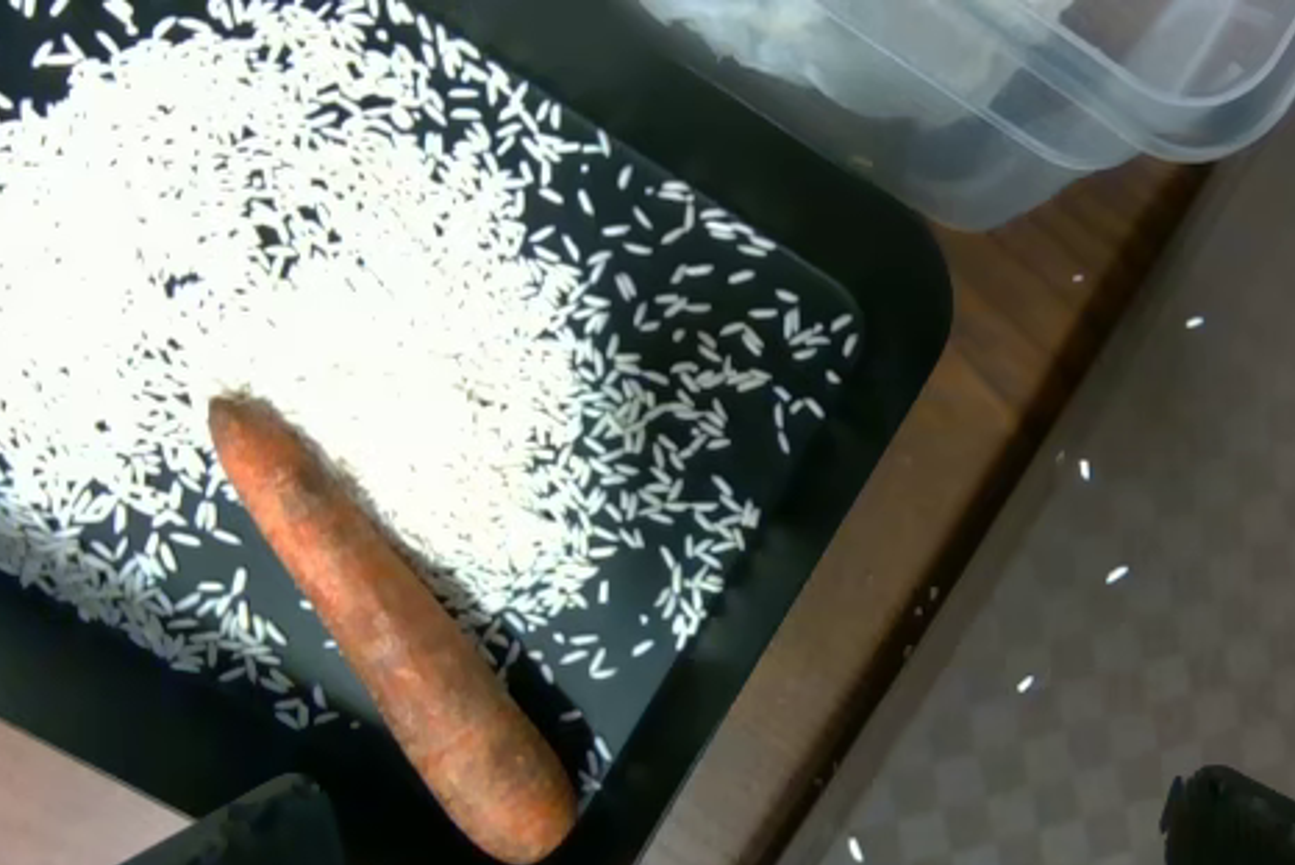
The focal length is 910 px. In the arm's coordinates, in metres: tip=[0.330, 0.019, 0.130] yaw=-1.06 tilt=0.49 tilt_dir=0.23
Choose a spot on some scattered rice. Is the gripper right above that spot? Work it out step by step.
Scattered rice: at (182, 251)
Where the gripper would land: (663, 639)
Error right in the picture ≈ -0.116 m
Error up in the picture ≈ 0.092 m
Picture right, in the arm's axes = (cos(yaw), sin(yaw)) = (cos(-1.06), sin(-1.06)) = (0.489, -0.872)
Picture up, in the arm's axes = (-sin(yaw), cos(yaw)) = (0.872, 0.489)
Move = error right · picture right + error up · picture up = -0.116 · (0.489, -0.872) + 0.092 · (0.872, 0.489) = (0.024, 0.146) m
Target = tip + move = (0.330, 0.019) + (0.024, 0.146) = (0.354, 0.165) m
Length of the move = √(0.024² + 0.146²) = 0.148 m
Lined up (within 0.02 m)? 0.148 ≥ 0.02, so no
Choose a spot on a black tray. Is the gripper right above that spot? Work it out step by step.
Black tray: at (685, 738)
Where the gripper would land: (663, 639)
Error right in the picture ≈ 0.004 m
Error up in the picture ≈ -0.021 m
Picture right, in the arm's axes = (cos(yaw), sin(yaw)) = (cos(-1.06), sin(-1.06)) = (0.489, -0.872)
Picture up, in the arm's axes = (-sin(yaw), cos(yaw)) = (0.872, 0.489)
Move = error right · picture right + error up · picture up = 0.004 · (0.489, -0.872) + (-0.021) · (0.872, 0.489) = (-0.016, -0.014) m
Target = tip + move = (0.330, 0.019) + (-0.016, -0.014) = (0.314, 0.005) m
Length of the move = √((-0.016)² + (-0.014)²) = 0.021 m
Lined up (within 0.02 m)? 0.021 ≥ 0.02, so no
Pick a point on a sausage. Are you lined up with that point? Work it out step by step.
Sausage: at (393, 635)
Where the gripper would land: (663, 639)
Error right in the picture ≈ -0.061 m
Error up in the picture ≈ 0.003 m
Picture right, in the arm's axes = (cos(yaw), sin(yaw)) = (cos(-1.06), sin(-1.06)) = (0.489, -0.872)
Picture up, in the arm's axes = (-sin(yaw), cos(yaw)) = (0.872, 0.489)
Move = error right · picture right + error up · picture up = -0.061 · (0.489, -0.872) + 0.003 · (0.872, 0.489) = (-0.027, 0.055) m
Target = tip + move = (0.330, 0.019) + (-0.027, 0.055) = (0.303, 0.074) m
Length of the move = √((-0.027)² + 0.055²) = 0.061 m
Lined up (within 0.02 m)? 0.061 ≥ 0.02, so no
